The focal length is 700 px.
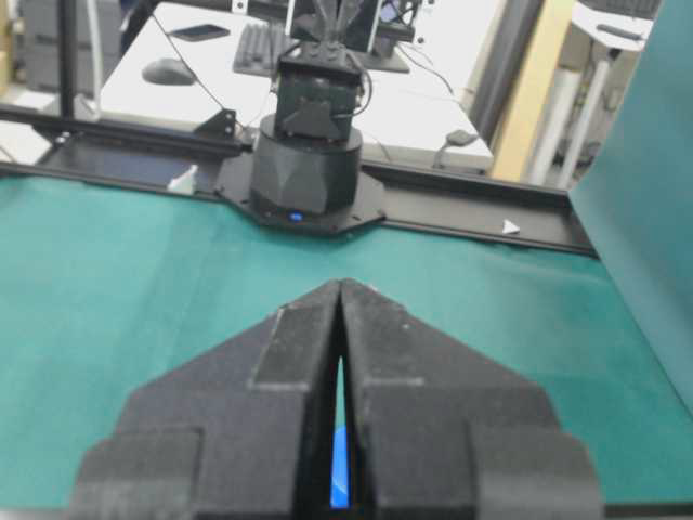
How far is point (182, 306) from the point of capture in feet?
1.78

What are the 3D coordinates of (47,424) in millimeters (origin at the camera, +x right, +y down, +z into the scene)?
(-176, 92, 420)

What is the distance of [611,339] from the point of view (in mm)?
607

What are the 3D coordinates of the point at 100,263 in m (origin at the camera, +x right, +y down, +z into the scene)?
(-0.198, -0.005, 0.576)

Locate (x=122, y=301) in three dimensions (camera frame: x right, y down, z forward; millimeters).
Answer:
(-167, 24, 536)

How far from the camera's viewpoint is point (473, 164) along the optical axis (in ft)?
3.52

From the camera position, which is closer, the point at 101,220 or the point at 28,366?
the point at 28,366

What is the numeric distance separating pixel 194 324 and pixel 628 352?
1.181 ft

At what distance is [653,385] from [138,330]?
1.315ft

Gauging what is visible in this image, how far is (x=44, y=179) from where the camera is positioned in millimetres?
688

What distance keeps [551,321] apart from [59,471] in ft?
1.36

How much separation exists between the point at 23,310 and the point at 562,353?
0.42 meters

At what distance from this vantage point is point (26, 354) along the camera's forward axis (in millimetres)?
470

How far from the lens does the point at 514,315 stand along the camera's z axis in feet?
2.02

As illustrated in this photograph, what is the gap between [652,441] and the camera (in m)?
0.50

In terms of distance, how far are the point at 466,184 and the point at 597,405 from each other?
37.1 cm

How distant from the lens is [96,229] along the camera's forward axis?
622 mm

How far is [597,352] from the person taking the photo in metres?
0.59

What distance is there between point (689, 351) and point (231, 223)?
0.41 metres
